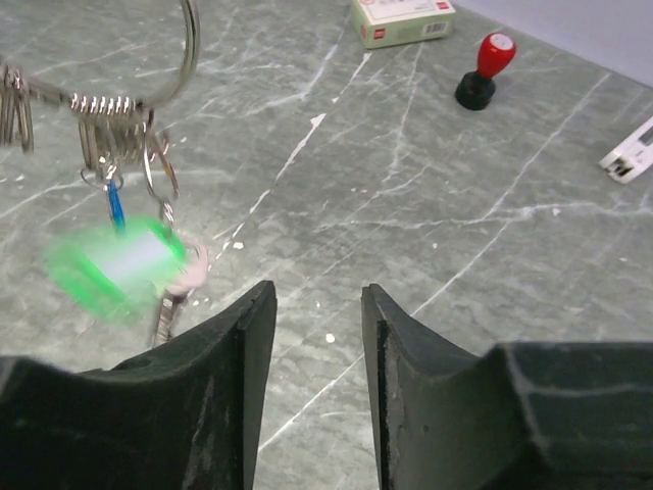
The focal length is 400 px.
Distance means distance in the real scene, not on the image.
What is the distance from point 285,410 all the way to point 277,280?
10.3 centimetres

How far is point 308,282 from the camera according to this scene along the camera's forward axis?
1.120ft

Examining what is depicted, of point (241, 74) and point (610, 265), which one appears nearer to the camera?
point (610, 265)

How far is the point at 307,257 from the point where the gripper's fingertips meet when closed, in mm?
203

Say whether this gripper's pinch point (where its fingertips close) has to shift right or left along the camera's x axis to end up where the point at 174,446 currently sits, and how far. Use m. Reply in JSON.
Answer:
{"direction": "left", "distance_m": 0.021}

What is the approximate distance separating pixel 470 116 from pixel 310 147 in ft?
0.620

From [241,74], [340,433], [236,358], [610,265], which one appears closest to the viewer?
[236,358]

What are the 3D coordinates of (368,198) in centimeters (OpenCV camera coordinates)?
(3.3, -4.2, 38.6)

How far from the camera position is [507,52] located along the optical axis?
0.394 meters

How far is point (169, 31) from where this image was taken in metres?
0.456

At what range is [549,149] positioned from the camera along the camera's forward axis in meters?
0.442

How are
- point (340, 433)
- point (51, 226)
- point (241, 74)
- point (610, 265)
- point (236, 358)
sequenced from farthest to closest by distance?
1. point (241, 74)
2. point (610, 265)
3. point (51, 226)
4. point (340, 433)
5. point (236, 358)

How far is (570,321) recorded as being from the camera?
354 millimetres

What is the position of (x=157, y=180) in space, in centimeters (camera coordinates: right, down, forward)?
(-16.3, -5.7, 36.9)

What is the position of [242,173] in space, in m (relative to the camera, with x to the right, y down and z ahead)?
(-0.088, -0.066, 0.383)

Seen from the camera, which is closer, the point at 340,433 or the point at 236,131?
the point at 340,433

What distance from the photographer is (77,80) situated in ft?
1.344

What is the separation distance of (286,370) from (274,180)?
0.576ft

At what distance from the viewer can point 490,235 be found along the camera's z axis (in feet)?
1.258

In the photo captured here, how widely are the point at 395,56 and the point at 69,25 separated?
37.1 cm

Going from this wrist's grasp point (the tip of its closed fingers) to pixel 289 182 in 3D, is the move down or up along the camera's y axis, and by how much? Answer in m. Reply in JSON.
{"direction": "up", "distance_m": 0.074}

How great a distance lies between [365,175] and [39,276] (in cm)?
29.4

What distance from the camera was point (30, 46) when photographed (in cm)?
42.2

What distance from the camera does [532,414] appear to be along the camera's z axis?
3.2 cm

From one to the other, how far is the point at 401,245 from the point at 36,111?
0.376 meters

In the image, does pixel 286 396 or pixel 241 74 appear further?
pixel 241 74

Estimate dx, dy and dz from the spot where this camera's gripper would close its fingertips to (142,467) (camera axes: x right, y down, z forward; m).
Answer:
(-0.022, 0.013, -0.097)
